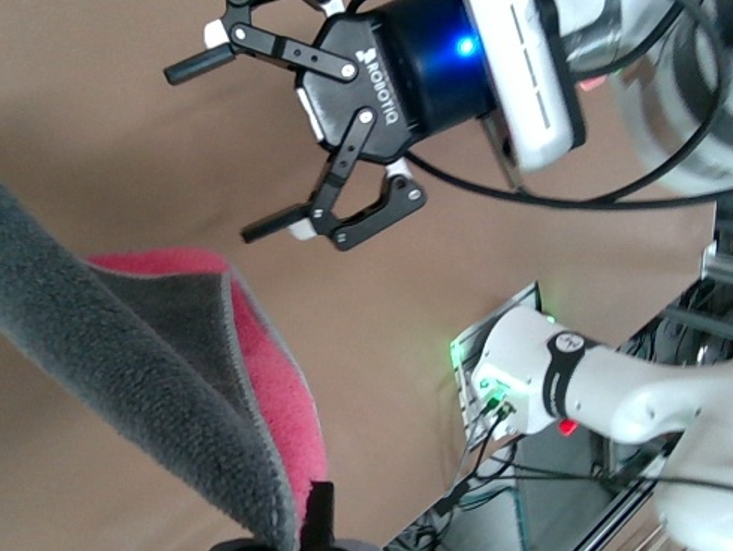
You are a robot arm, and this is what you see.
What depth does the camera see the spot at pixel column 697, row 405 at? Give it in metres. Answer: 0.689 m
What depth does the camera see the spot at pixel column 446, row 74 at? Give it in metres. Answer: 0.272 m
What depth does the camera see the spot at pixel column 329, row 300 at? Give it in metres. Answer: 0.695 m
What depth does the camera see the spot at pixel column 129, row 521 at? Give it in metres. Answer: 0.599 m
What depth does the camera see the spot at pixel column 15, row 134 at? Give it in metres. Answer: 0.453 m
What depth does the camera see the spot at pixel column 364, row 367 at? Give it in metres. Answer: 0.760 m
